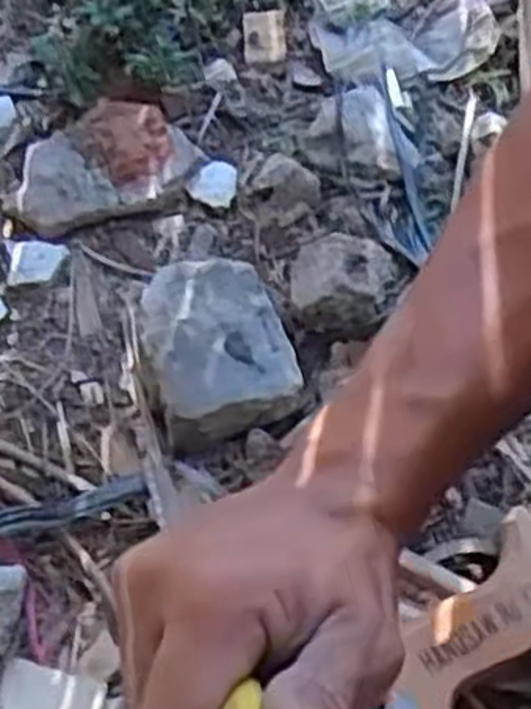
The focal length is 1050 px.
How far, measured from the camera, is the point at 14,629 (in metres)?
0.501

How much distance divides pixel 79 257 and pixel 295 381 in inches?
5.86

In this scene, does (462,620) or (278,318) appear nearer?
(462,620)

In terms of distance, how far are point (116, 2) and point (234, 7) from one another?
9.1cm

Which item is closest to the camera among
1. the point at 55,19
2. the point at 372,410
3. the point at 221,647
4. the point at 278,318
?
the point at 221,647

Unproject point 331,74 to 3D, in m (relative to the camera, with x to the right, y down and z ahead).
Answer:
(0.040, -0.173, 0.650)

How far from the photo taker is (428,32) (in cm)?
66.7

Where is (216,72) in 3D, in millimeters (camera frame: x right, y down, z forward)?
(-30, -174, 646)

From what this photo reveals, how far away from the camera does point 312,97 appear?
2.148 ft

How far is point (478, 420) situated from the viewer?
0.361 meters

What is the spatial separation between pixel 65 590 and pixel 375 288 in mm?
224

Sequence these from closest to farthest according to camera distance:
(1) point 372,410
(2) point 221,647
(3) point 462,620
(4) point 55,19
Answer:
(2) point 221,647, (1) point 372,410, (3) point 462,620, (4) point 55,19

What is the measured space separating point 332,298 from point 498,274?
195 millimetres

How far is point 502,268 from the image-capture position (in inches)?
14.42

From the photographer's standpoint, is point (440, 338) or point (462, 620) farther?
point (462, 620)

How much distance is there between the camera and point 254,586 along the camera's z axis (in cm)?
30.8

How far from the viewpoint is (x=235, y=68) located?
2.161ft

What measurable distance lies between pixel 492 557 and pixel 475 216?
8.20 inches

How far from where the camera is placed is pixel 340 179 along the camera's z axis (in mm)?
609

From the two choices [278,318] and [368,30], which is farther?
[368,30]

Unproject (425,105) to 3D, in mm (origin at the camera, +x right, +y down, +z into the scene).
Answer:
(97, -152, 645)

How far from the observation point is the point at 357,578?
0.324m

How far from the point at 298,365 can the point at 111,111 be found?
0.627ft
